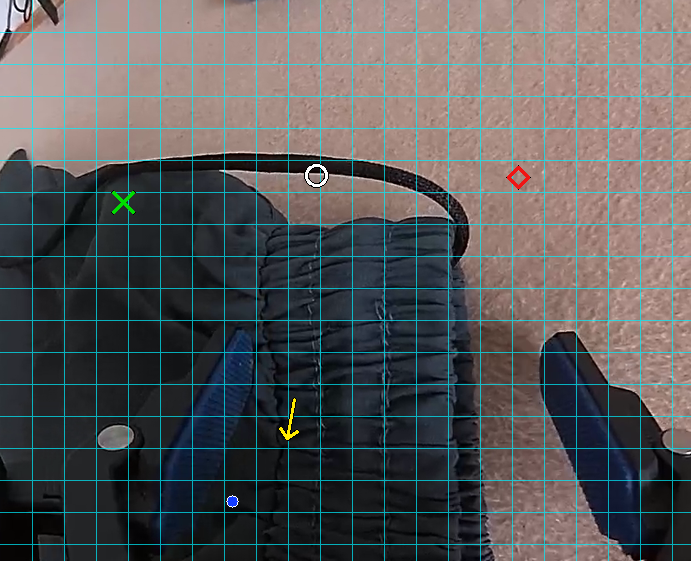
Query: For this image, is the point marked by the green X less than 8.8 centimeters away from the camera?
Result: No.
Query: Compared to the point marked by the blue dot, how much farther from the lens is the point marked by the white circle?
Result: 6.4 centimeters.
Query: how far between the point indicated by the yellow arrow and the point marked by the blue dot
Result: 2.4 centimeters.
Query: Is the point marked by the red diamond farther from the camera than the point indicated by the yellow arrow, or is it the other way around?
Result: The point marked by the red diamond.
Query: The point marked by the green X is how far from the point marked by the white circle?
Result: 7.0 centimeters.
